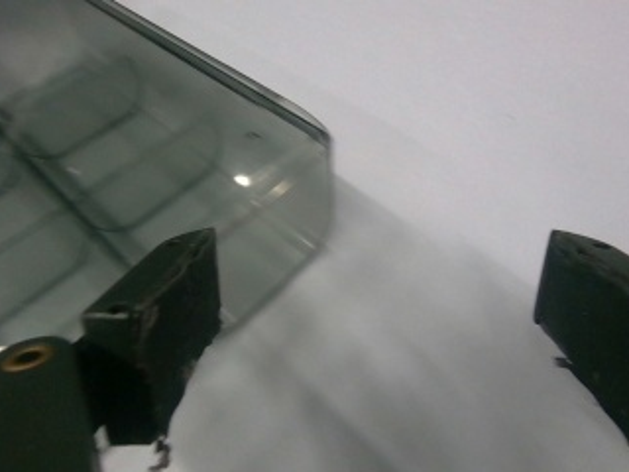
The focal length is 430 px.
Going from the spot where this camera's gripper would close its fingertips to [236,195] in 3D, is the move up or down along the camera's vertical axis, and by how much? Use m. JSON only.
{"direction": "up", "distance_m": 0.023}

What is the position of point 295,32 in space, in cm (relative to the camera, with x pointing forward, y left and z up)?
(24.6, 1.0, 11.7)

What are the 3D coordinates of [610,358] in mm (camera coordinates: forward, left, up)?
(72, -52, -22)

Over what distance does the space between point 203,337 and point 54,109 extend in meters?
0.188

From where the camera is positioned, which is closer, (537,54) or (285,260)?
(285,260)

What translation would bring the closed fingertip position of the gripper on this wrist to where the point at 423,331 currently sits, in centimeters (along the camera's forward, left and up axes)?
(2.5, -2.1, -2.4)

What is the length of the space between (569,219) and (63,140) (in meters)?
0.221

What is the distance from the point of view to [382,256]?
0.154 meters

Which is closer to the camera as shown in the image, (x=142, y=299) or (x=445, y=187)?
(x=142, y=299)

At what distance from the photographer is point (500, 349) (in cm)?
13.1

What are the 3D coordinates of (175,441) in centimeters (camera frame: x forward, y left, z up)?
(12.4, 4.0, -5.9)

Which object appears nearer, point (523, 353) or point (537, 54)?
point (523, 353)

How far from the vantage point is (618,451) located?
11.2cm

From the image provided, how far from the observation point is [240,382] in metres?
0.132

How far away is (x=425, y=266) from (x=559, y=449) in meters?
0.067

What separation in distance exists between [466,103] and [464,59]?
0.119 feet

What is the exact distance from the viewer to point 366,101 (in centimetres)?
20.5

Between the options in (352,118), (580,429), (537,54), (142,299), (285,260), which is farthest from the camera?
(537,54)

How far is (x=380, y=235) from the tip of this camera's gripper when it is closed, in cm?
5.0

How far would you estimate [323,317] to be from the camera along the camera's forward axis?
14.3cm

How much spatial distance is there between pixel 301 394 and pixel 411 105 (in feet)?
0.465

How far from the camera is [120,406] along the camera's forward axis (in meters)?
0.069

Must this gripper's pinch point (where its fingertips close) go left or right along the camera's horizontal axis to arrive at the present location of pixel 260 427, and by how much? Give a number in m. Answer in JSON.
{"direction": "left", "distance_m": 0.030}

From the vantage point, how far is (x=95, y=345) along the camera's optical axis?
6.6 cm

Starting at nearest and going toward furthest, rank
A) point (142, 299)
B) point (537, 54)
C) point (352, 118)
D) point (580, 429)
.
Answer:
point (142, 299)
point (580, 429)
point (352, 118)
point (537, 54)

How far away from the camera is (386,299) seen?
14.5cm

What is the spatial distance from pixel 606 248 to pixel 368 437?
0.079m
